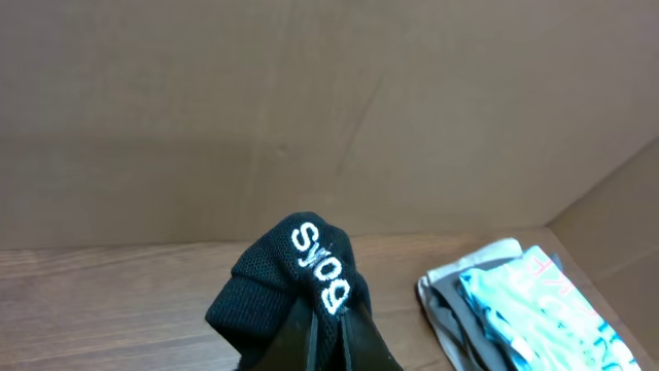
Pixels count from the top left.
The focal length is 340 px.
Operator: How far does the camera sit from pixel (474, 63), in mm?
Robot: Somewhere near 414 mm.
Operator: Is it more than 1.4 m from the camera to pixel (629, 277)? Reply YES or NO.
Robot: NO
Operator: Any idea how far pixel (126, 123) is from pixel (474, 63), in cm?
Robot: Looks like 41.3 cm.
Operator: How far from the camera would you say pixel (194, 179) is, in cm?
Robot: About 45.7 cm from the camera.
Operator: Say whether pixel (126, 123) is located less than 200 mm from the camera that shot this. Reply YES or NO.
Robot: NO
